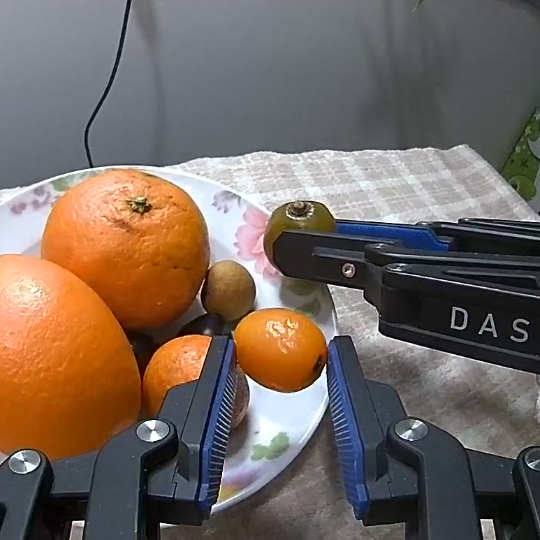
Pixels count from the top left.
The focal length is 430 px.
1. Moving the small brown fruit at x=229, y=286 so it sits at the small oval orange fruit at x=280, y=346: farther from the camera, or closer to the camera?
Closer.
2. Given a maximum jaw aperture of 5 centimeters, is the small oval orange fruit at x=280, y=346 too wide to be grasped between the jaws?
No.
